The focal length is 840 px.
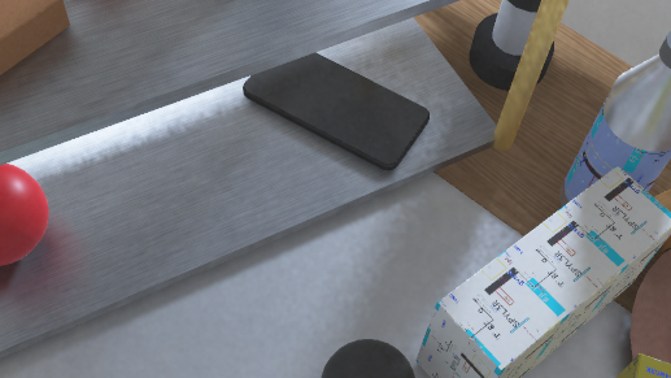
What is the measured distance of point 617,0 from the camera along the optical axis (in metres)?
1.11

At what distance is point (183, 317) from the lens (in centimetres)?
63.2

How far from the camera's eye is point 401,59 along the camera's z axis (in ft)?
2.52

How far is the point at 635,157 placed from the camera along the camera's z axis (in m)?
0.60

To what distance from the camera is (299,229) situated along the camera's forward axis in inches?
26.60

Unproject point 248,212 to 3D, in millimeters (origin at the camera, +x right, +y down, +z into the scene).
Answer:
(-70, 19, 671)

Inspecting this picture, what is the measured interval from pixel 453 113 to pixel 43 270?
14.31 inches

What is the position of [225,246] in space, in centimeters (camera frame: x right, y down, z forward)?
(-8.6, 4.5, 65.3)

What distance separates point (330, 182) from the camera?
0.69 m

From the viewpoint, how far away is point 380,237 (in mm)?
679

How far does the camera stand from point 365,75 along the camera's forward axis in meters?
0.76

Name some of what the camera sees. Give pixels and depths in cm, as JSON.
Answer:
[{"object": "bottle", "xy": [643, 116], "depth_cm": 57.4}, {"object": "phone", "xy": [340, 108], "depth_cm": 72.3}]
